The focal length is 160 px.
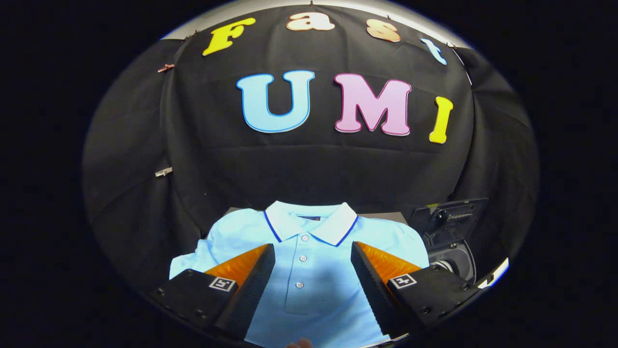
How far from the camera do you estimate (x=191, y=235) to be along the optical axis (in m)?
0.67

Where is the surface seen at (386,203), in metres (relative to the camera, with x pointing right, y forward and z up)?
(0.411, 0.796, -0.175)

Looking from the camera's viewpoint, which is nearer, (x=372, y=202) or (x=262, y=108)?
(x=262, y=108)

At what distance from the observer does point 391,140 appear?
2.079 ft

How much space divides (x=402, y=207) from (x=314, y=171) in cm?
60.7

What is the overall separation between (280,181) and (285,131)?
0.27m

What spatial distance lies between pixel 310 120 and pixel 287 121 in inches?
3.53

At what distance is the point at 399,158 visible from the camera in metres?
0.67

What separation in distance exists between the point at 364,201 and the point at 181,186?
1008mm

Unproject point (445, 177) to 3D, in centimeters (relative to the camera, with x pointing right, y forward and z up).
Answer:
(84.8, 71.9, -1.1)

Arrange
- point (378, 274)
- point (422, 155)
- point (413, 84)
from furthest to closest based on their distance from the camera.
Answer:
point (422, 155), point (413, 84), point (378, 274)

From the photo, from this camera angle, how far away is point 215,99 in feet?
1.63

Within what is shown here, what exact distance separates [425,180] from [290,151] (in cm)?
76.3

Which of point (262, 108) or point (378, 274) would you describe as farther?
point (262, 108)

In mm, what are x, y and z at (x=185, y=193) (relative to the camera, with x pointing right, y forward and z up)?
(-710, 636, -108)

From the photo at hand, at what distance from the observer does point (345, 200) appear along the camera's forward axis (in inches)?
30.69

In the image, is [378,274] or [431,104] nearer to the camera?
[378,274]

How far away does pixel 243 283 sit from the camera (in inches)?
2.61

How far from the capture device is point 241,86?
0.48 m

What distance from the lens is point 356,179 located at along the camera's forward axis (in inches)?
28.47

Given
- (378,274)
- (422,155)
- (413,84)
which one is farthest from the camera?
(422,155)

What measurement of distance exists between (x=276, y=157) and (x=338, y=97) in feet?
1.28

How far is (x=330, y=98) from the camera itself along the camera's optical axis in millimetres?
551
